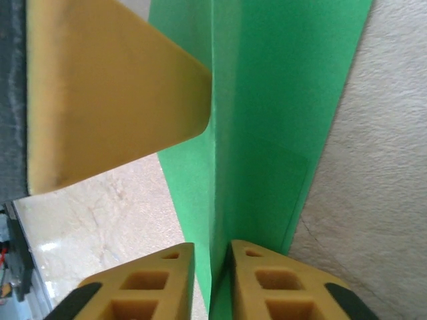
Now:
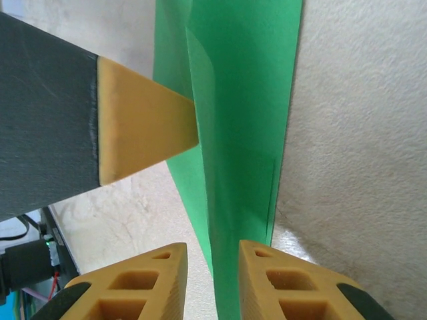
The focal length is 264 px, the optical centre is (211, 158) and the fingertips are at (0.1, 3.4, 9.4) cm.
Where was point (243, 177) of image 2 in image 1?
[261, 178]
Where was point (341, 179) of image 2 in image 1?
[418, 202]
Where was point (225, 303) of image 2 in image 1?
out of view
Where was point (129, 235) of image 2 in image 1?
[95, 222]
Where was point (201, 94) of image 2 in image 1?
[224, 58]
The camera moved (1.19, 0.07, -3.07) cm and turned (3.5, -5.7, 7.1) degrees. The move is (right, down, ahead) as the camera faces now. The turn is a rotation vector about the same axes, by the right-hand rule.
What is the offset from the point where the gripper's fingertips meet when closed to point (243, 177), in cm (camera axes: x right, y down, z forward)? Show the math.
Match in image 1: (261, 178)
Lens distortion: small
Corrected for the turn = (261, 178) rotated by (-3.5, 5.7, -7.1) degrees = (292, 187)
Shift in x = 292 - 243 = 49 px
Pixels from centre = 292 - 211 = 81 px
Depth = (focal length * move right - pixels from centre * move ahead) / shift = (264 * 1.19 - 81 * (-3.07)) / 49 = (314.16 - (-248.67)) / 49 = 562.83 / 49 = 11.5 cm
Right of the camera = (x - centre x) * depth / focal length = (243 - 211) * 11.5 / 264 = 1.4 cm
Down from the camera = (y - centre y) * depth / focal length = (177 - 158) * 11.5 / 264 = 0.8 cm
Offset = (right, down, depth) - fingertips = (1.4, 0.8, 11.5) - (0.1, 3.4, 9.4) = (1.3, -2.6, 2.1) cm
Between the fingers? no
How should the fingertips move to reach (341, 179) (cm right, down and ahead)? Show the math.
Match in image 1: (418, 202)
Lens distortion: small
Corrected for the turn = (418, 202) rotated by (-3.5, 5.7, -7.1) degrees = (472, 193)
Shift in x = 472 - 341 = 131 px
Pixels from centre = 472 - 211 = 261 px
Depth = (focal length * move right - pixels from centre * move ahead) / shift = (264 * 1.19 - 261 * (-3.07)) / 131 = (314.16 - (-801.27)) / 131 = 1115.43 / 131 = 8.5 cm
Right of the camera = (x - centre x) * depth / focal length = (341 - 211) * 8.5 / 264 = 4.2 cm
Down from the camera = (y - centre y) * depth / focal length = (179 - 158) * 8.5 / 264 = 0.7 cm
Offset = (right, down, depth) - fingertips = (4.2, 0.7, 8.5) - (0.1, 3.4, 9.4) = (4.1, -2.7, -0.9) cm
Between the fingers? no
